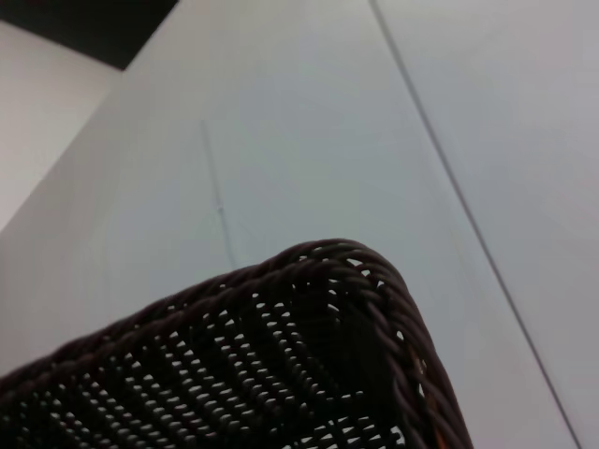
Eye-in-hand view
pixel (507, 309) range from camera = 47.4 cm
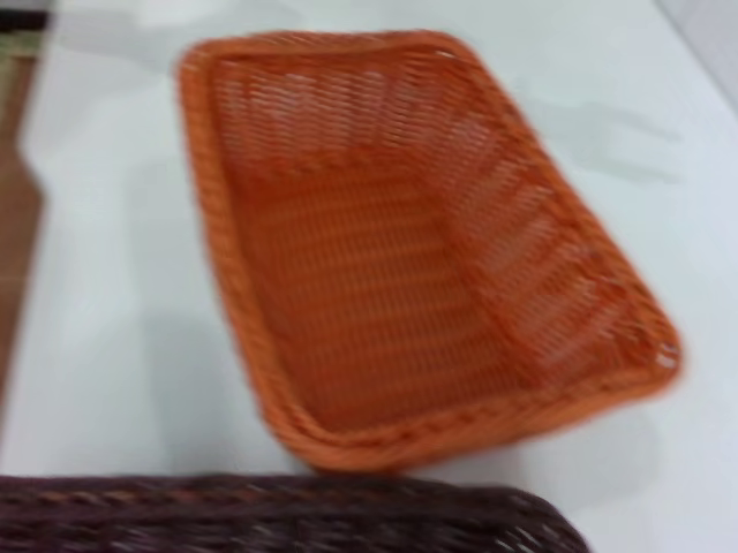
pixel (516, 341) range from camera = 41.6 cm
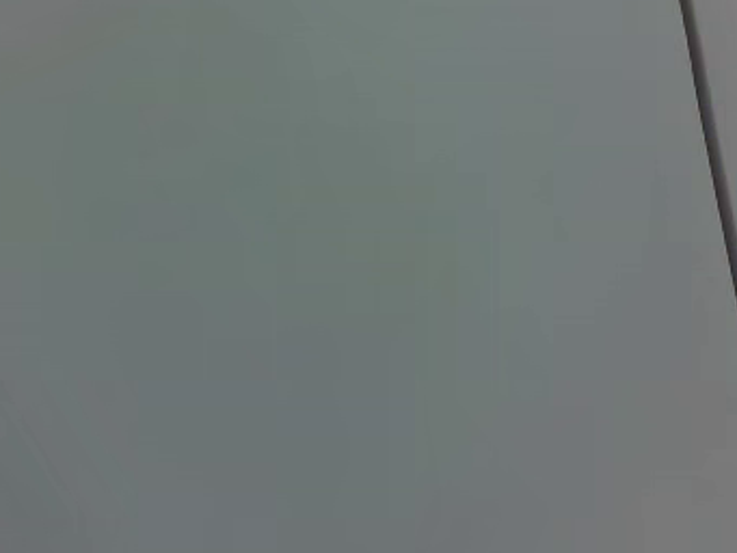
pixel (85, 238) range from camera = 29.6 cm
